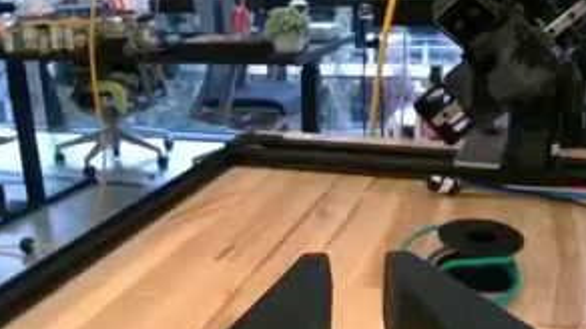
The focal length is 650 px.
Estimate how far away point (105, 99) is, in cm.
362.7
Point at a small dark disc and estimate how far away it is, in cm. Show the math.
Pixel: (476, 237)
Opposite edges: (440, 238), (522, 238)
Size in pixels = 522 - 440 = 82 px
Physical size ≈ 6.4 cm
Distance from the camera = focal length · physical size / size in pixels = 650 · 6.4 / 82 = 50.7 cm
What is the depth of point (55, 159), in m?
3.697
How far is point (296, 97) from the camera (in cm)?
324.8
